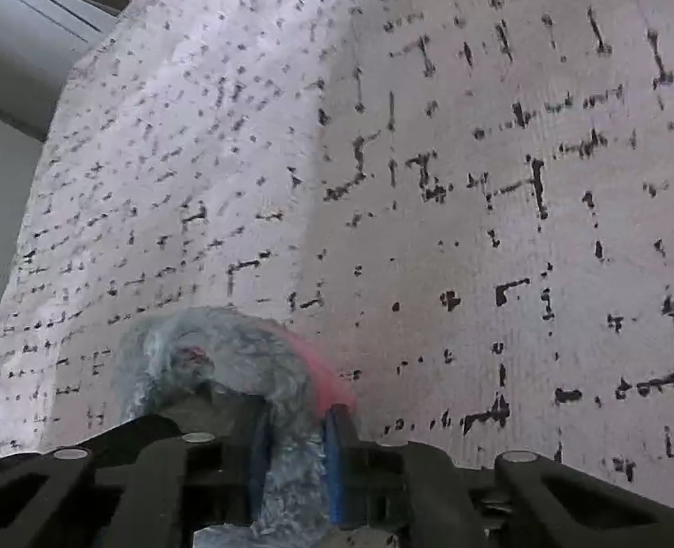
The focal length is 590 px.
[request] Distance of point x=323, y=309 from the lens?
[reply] 9.7 in
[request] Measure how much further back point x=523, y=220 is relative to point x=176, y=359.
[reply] 1.9 in
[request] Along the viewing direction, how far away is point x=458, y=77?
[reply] 9.5 in
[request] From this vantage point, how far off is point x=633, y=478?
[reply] 5.8 in
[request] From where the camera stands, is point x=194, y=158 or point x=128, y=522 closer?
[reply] point x=128, y=522
